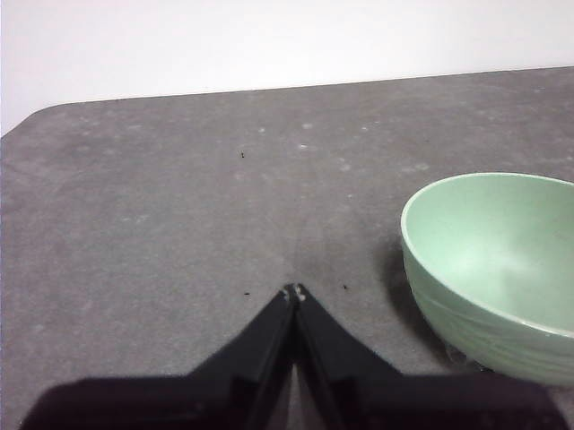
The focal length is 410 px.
> Tell me: point (x=505, y=221) or point (x=192, y=31), which is nearer the camera?
Point (x=505, y=221)
> Report the depth value at point (x=391, y=15).
0.736 m
> Depth check: which is nearer the camera, point (x=133, y=77) or the green bowl at (x=491, y=268)?
The green bowl at (x=491, y=268)
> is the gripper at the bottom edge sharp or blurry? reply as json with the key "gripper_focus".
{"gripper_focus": "blurry"}
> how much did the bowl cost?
i can't tell what the bowl cost from a photo.
> So how far away from us is point (x=137, y=240) in this picture?
0.376 m
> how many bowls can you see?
there's one bowl in view.
